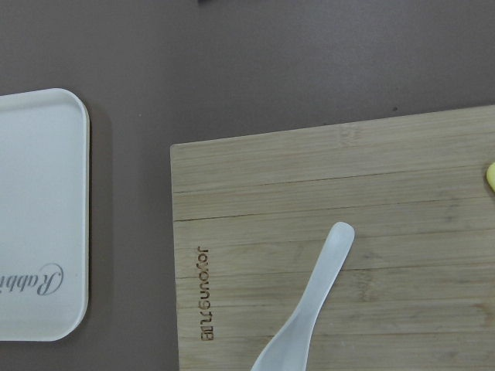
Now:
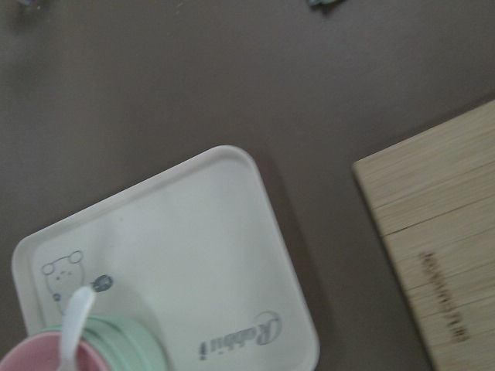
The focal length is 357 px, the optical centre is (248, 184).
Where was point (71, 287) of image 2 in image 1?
out of view
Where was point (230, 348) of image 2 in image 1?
[11, 289]
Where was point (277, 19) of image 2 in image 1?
out of view
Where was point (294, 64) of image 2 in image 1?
[157, 33]
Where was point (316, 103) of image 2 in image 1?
[164, 78]
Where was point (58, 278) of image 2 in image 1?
out of view
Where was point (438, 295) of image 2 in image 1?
[200, 291]
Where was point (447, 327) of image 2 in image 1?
[199, 323]
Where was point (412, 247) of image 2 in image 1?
[193, 239]
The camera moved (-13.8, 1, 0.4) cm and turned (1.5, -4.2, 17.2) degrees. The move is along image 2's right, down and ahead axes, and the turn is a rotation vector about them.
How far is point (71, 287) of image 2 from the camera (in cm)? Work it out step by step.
Same point in image 1: out of view, so can't triangulate
Depth by eye ≈ 39.1 cm
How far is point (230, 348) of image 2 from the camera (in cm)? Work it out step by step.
Same point in image 1: (11, 289)
Lens distortion: small
With the camera's turn undone = (11, 289) rotated by (-1.5, 4.2, -17.2) degrees = (85, 354)
Shift in x = 85 - 230 = -145 px
Pixels from centre = 85 - 248 = -163 px
Depth = (focal length × move right - pixels from centre × move ahead) / shift = (357 × (-13.8) - (-163) × 0.4) / (-145) = (-4926.6 - (-65.2)) / (-145) = -4861.4 / (-145) = 33.5 cm
